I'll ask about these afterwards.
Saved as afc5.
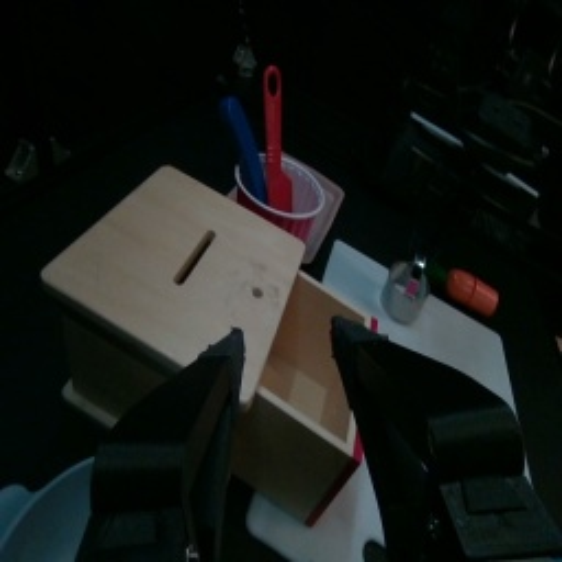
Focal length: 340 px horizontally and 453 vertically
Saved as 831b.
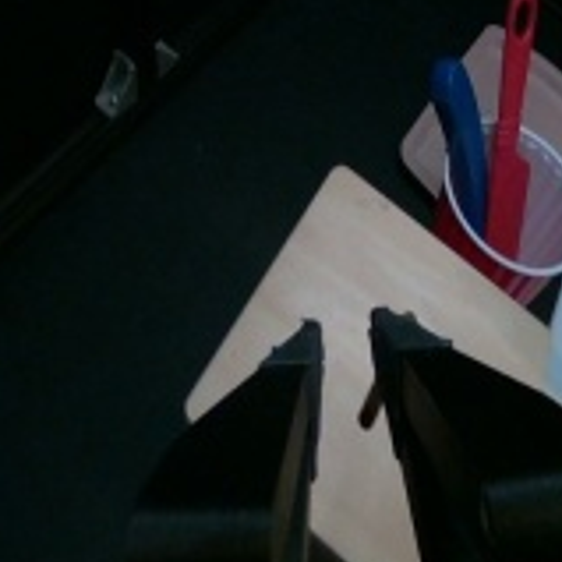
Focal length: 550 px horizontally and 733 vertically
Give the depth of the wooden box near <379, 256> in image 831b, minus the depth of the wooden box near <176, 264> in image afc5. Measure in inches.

2.4 inches.

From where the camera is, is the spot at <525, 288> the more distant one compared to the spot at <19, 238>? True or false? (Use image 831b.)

False.

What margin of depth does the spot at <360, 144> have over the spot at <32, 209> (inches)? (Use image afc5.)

16.8 inches.

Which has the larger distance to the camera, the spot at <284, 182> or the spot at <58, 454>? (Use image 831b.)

The spot at <284, 182>.

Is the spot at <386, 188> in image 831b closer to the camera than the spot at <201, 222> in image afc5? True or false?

False.

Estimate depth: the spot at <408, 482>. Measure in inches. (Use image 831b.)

4.7 inches.

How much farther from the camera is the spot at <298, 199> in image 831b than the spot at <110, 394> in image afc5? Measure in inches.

8.3 inches.

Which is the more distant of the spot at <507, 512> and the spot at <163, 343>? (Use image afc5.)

The spot at <163, 343>.

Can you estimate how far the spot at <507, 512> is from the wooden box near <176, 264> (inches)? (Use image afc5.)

8.9 inches.

